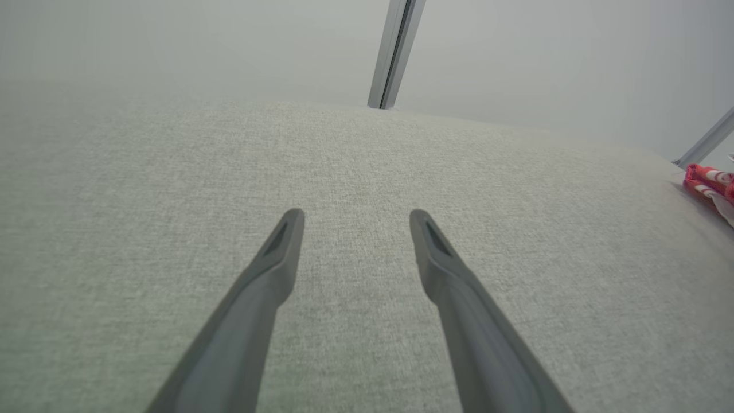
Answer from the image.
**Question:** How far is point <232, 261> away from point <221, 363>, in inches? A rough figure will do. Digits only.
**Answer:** 3

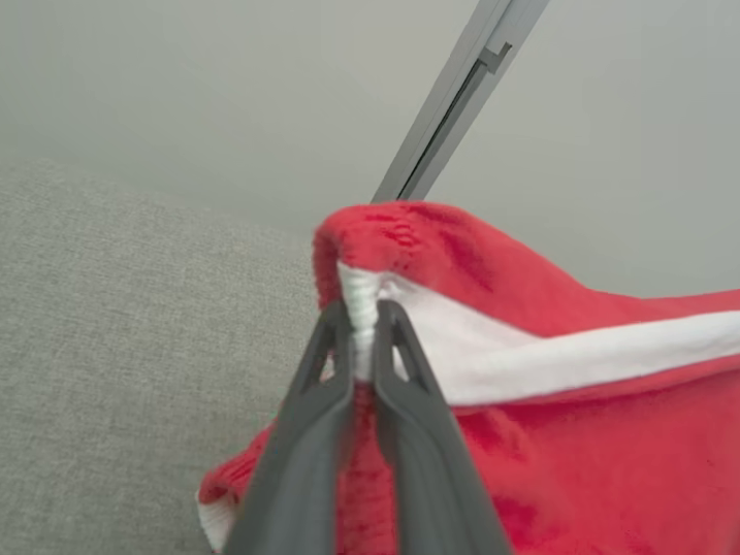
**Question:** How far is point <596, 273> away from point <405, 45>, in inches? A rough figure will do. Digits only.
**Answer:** 17

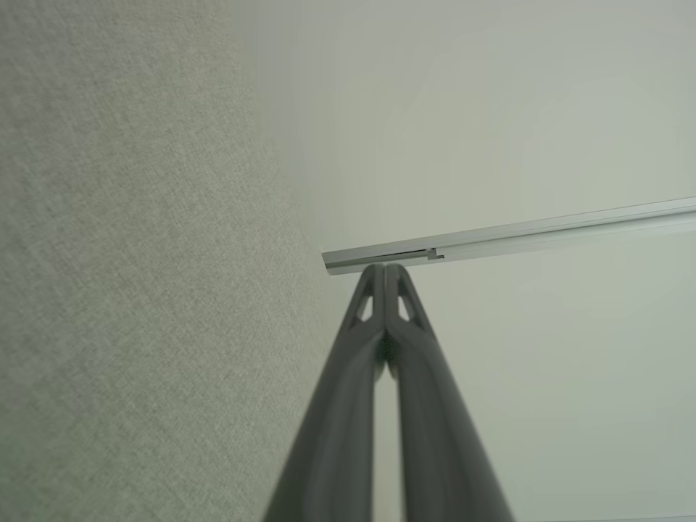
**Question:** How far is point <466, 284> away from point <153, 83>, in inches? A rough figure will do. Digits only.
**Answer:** 27

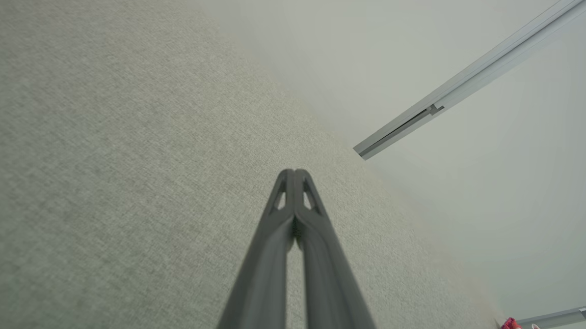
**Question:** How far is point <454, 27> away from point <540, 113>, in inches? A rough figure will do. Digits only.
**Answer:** 13

